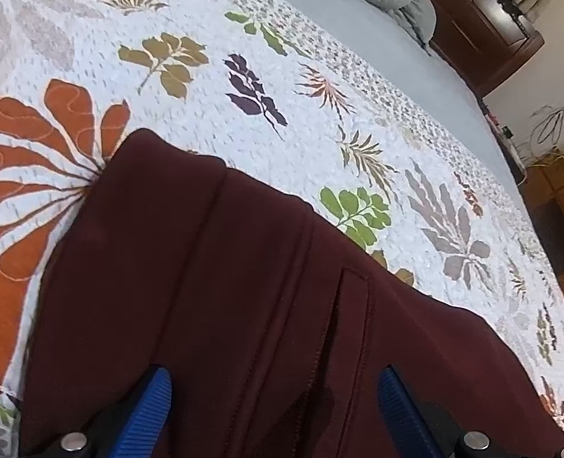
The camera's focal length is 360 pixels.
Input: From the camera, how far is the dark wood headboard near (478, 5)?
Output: 143.3 cm.
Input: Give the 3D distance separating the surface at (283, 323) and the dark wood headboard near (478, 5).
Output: 209.6 cm.
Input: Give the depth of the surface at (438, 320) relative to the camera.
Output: 20.4 cm.
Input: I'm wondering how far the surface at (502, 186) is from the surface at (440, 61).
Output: 91.1 cm.
